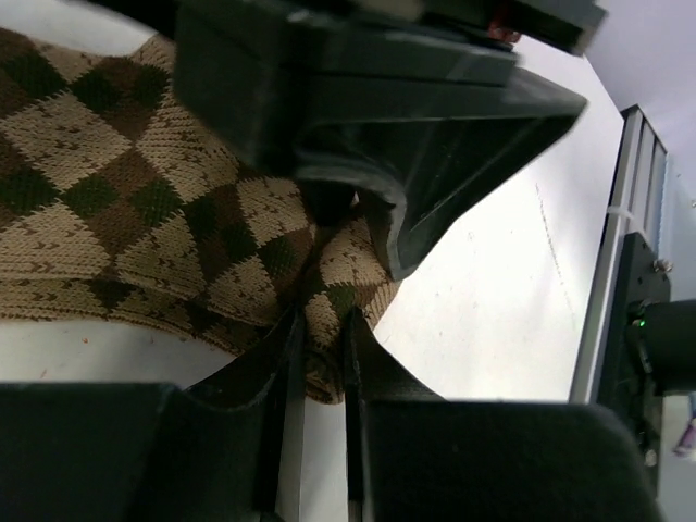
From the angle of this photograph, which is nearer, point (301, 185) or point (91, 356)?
point (91, 356)

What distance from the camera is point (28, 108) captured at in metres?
0.116

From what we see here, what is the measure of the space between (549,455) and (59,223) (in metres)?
0.125

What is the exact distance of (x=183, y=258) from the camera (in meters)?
0.129

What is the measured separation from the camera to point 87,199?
0.381 ft

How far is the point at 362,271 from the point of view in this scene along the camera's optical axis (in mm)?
141

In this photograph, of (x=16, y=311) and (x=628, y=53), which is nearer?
(x=16, y=311)

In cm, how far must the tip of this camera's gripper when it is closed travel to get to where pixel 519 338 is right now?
14.2

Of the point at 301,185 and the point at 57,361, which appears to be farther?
the point at 301,185

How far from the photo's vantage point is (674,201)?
45.6 centimetres

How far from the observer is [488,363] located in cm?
22.1

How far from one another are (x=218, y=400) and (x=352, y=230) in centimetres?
9.2

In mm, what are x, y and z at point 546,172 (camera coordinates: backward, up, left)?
(-307, 66, -145)

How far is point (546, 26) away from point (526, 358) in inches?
7.75

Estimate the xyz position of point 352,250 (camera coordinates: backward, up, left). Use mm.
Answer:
(-144, 4, -2)

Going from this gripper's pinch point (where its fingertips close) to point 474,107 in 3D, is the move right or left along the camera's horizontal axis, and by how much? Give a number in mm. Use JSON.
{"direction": "right", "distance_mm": 27}

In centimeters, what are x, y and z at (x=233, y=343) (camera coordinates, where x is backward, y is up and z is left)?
(-13.9, -2.6, 3.7)

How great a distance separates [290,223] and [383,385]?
0.273ft

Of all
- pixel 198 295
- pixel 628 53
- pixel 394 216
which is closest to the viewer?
pixel 394 216

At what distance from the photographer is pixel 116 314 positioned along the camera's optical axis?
0.403 feet

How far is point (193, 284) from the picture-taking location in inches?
5.11

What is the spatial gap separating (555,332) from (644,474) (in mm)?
262

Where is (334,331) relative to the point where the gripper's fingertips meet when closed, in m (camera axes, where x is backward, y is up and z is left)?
(0.018, -0.003, -0.002)

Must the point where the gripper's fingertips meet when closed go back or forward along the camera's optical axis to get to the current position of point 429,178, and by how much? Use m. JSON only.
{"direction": "back", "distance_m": 0.039}

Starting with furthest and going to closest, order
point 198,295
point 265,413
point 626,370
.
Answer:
point 626,370
point 198,295
point 265,413

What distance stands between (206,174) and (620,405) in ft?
0.938

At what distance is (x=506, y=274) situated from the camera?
0.249 metres
